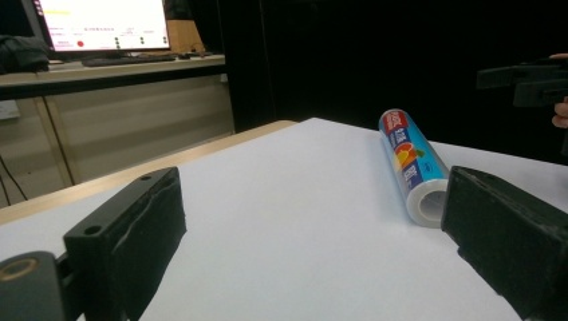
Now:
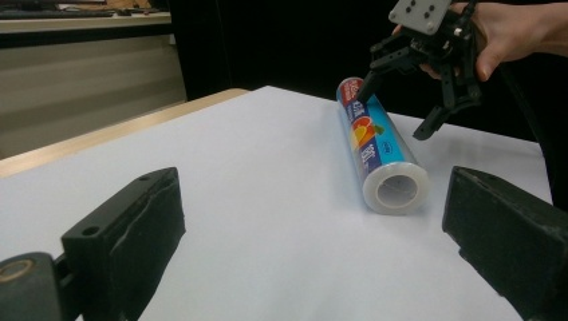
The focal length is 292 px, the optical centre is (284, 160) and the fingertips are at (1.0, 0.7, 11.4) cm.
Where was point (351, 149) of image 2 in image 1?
[394, 170]
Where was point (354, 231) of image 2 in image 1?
[396, 240]
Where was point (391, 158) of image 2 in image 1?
[432, 176]
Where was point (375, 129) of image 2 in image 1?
[417, 152]
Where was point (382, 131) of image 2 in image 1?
[423, 154]
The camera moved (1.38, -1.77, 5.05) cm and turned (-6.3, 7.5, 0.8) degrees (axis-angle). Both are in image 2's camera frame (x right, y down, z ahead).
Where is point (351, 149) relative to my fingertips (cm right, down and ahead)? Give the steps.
Match in image 1: (394, 170)
Lens distortion: small
Without the rotation = (394, 170) rotated by (6.3, -7.5, -0.8) degrees = (352, 137)
Disparity in y = 137 - 149 = -12 px
Pixels from centre = 137 - 160 = -23 px
Depth = (focal length × move down - pixels from centre × move ahead) / disparity = (292 × (-1.77) - (-23) × 5.05) / (-12) = (-516.84 - (-116.15)) / (-12) = -400.69 / (-12) = 33.4 cm
Right of the camera = (x - centre x) × depth / focal length = (351 - 284) × 33.4 / 292 = 7.7 cm
Down from the camera = (y - centre y) × depth / focal length = (149 - 160) × 33.4 / 292 = -1.3 cm
From the fingertips = (right, down, depth) - fingertips = (7.7, -1.3, 33.4) - (1.0, 0.7, 11.4) = (6.7, -2.0, 22.0) cm
Between the fingers? no
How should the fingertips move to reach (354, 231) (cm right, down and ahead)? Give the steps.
Match in image 1: (396, 240)
Lens distortion: small
Without the rotation = (396, 240) rotated by (6.3, -7.5, -0.8) degrees = (353, 203)
Disparity in y = 203 - 231 = -28 px
Pixels from centre = 203 - 160 = 43 px
Depth = (focal length × move down - pixels from centre × move ahead) / disparity = (292 × (-1.77) - 43 × 5.05) / (-28) = (-516.84 - 217.15) / (-28) = -733.99 / (-28) = 26.2 cm
Right of the camera = (x - centre x) × depth / focal length = (354 - 284) × 26.2 / 292 = 6.3 cm
Down from the camera = (y - centre y) × depth / focal length = (231 - 160) × 26.2 / 292 = 6.4 cm
From the fingertips = (right, down, depth) - fingertips = (6.3, 6.4, 26.2) - (1.0, 0.7, 11.4) = (5.3, 5.7, 14.8) cm
Between the fingers? no
